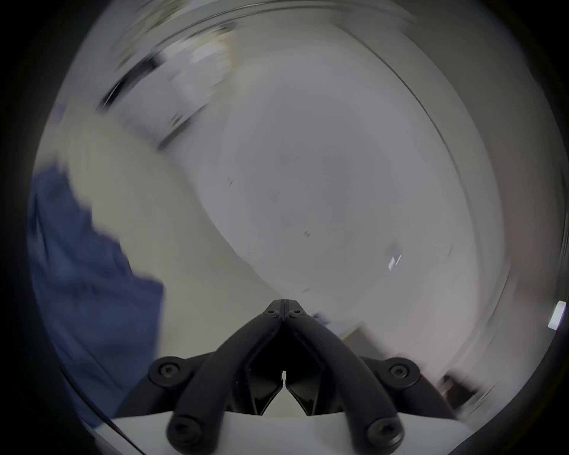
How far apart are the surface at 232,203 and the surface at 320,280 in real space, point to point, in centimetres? My estimate is 85.9 cm.
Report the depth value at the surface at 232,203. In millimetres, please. 1138 mm, roughly.
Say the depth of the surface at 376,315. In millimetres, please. Roughly 1294 mm from the viewpoint.
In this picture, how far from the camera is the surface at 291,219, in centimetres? Estimated at 117.7 cm.
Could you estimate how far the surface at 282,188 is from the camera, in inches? 45.6 in or so.
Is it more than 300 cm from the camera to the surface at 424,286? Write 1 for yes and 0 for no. 0
